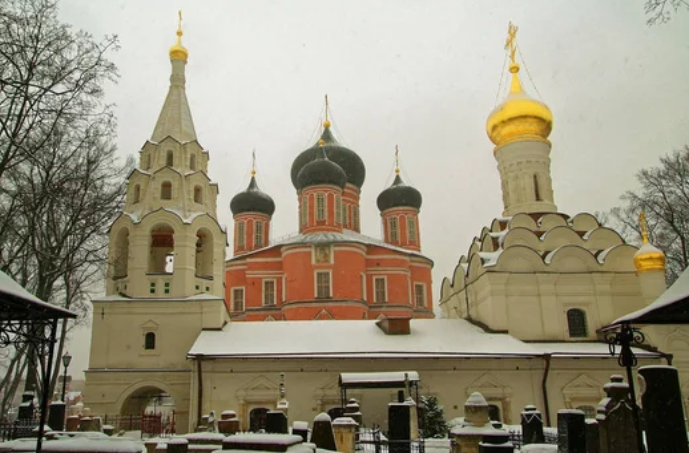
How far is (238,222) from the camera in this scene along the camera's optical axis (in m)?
37.9

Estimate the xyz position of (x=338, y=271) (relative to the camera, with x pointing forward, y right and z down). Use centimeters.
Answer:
(3023, -30, 226)

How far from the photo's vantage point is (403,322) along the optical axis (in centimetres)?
2356

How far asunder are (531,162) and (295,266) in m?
12.3

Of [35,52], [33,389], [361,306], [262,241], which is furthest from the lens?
[262,241]

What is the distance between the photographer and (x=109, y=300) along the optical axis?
73.4ft

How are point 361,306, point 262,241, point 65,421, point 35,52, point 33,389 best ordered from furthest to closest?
1. point 262,241
2. point 361,306
3. point 33,389
4. point 65,421
5. point 35,52

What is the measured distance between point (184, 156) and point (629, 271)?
729 inches

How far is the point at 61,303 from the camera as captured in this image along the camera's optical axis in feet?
81.6

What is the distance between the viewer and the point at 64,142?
17.4 meters

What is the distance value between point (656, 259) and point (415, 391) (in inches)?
438

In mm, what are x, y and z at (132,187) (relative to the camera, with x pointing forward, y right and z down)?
(24155, -8429, -1530)

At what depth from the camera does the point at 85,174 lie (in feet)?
60.3

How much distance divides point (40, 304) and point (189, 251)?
1654 cm

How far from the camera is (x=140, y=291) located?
22695 millimetres

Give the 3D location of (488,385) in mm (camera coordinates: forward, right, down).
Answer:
(21528, 5138, 5685)

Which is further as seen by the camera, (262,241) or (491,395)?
(262,241)

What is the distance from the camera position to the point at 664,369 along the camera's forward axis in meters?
8.19

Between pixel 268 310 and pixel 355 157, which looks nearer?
pixel 268 310

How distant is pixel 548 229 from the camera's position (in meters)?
26.3

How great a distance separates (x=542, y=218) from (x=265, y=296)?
14560mm

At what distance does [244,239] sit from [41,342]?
30.4 m

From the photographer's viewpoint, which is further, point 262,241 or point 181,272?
point 262,241
